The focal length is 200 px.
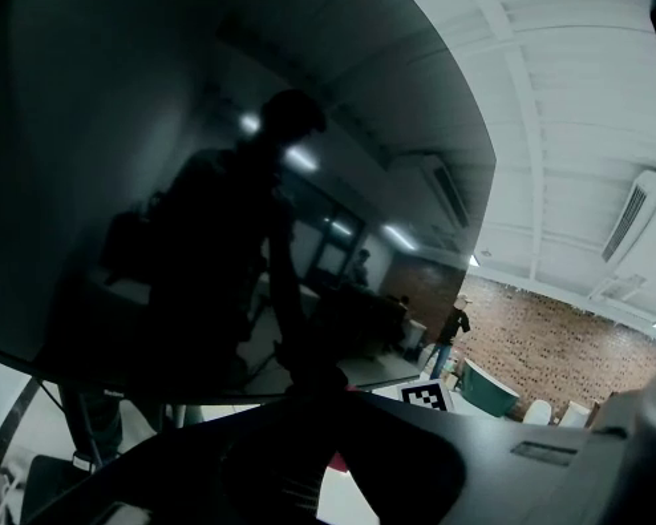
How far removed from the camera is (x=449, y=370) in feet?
11.072

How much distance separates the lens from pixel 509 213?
86.78 inches

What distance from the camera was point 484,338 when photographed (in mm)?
3405

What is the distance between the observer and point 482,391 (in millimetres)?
2608

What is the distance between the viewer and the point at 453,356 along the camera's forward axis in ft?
12.089

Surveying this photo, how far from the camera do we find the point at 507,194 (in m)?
1.926

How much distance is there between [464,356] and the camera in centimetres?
353.5

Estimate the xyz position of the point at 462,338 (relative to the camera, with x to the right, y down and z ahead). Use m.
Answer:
(2.979, 1.603, 3.727)

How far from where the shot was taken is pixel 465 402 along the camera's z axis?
2713 millimetres

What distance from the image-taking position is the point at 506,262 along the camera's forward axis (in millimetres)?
3482
